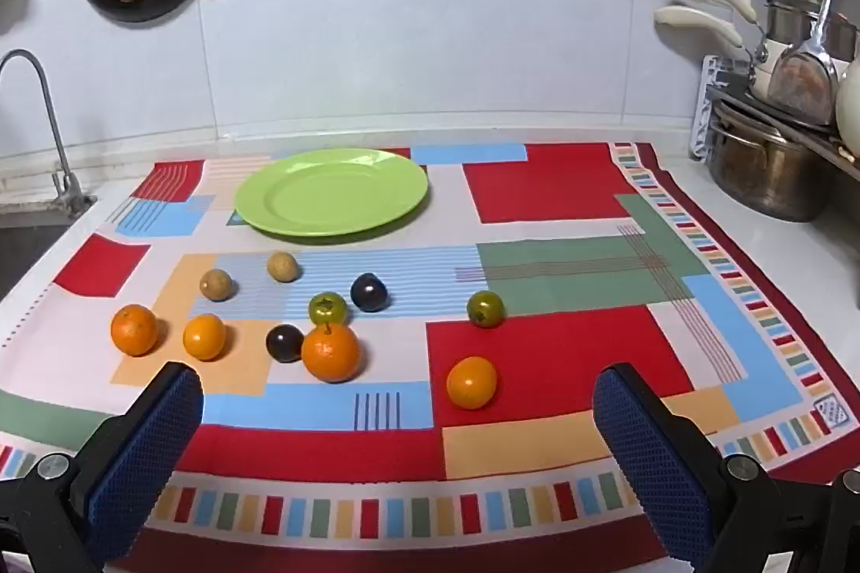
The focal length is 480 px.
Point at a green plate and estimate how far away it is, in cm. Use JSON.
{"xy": [328, 192], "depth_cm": 54.8}
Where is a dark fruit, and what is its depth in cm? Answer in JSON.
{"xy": [367, 293], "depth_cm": 35.9}
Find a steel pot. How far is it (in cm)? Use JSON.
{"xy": [761, 168], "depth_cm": 46.0}
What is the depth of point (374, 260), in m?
0.431
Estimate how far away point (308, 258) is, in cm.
43.8
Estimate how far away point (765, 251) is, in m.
0.408
